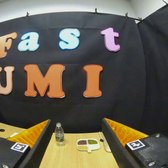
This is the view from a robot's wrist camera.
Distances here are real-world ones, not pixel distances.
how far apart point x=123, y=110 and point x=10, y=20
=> Approximately 1601mm.
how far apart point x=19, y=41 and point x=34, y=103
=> Approximately 666mm.
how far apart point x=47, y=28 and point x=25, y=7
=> Approximately 850mm.
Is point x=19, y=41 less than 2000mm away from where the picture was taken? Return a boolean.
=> True
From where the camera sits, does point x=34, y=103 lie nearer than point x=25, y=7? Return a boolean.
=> True
